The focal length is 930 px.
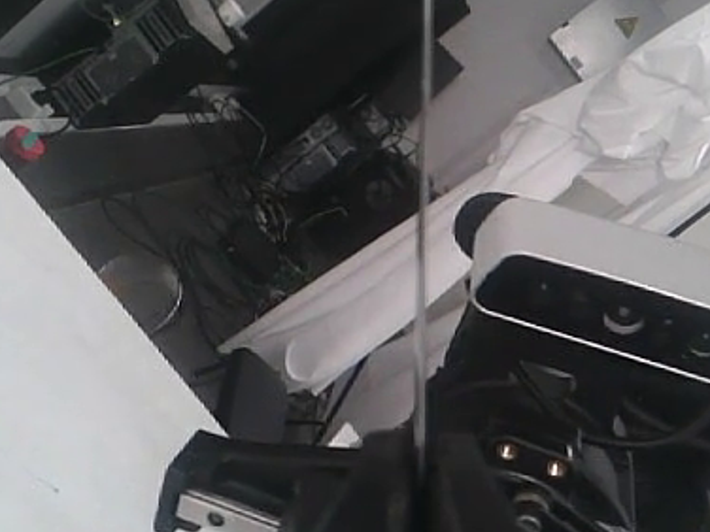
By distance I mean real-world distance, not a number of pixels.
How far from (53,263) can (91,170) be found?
1765 mm

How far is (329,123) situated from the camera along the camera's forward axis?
3569 mm

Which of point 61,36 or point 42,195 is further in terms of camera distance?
point 61,36

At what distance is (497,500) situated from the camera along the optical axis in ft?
0.314

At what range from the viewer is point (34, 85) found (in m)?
2.358

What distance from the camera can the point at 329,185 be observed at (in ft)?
11.771

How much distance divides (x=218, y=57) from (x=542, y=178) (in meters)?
0.956

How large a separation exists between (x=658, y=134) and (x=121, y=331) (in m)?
1.716

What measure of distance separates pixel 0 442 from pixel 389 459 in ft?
1.662

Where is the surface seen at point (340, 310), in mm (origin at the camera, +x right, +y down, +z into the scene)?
(-33, 106, 2219)

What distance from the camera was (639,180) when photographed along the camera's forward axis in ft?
7.516

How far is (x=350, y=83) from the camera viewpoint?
355.8cm

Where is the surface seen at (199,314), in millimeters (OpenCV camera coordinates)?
(-413, 128, 2505)

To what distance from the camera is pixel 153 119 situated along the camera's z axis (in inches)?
105.85

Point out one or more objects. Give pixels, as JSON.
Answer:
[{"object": "blade", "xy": [423, 125]}]

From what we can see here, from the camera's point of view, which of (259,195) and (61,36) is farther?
(259,195)

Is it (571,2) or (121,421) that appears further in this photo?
(571,2)

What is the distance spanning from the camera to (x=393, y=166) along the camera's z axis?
11.707ft
